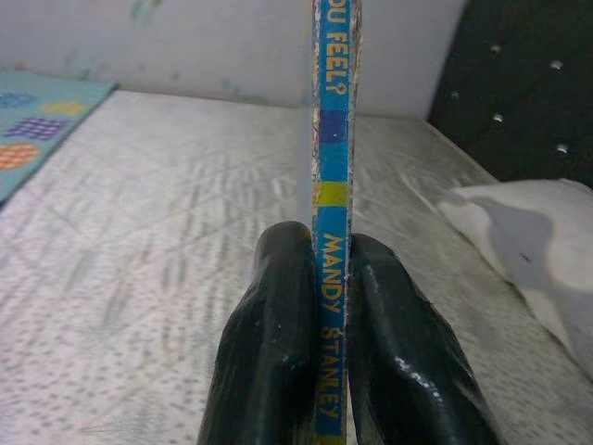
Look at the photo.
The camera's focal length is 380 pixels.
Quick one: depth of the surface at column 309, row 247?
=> 8.5 centimetres
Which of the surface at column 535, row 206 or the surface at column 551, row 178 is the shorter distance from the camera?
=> the surface at column 535, row 206
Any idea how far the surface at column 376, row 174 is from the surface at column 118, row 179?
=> 68.3 centimetres
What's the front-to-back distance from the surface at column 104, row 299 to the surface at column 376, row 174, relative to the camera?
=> 52.7 centimetres
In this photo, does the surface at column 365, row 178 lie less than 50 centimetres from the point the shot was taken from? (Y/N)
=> N
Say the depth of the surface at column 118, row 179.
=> 86.1 centimetres
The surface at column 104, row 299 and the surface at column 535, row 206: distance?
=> 80.4 centimetres
